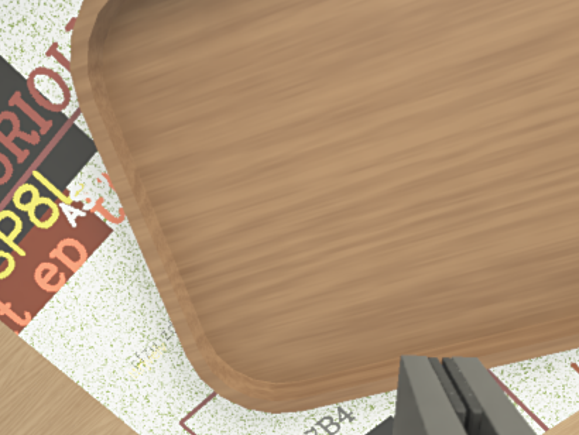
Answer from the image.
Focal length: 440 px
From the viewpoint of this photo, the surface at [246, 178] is 19.1 centimeters away.
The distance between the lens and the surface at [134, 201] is 18.2 centimeters.
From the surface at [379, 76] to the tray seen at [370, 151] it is 3.0 centimeters.
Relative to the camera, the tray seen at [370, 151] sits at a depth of 18.6 centimeters.
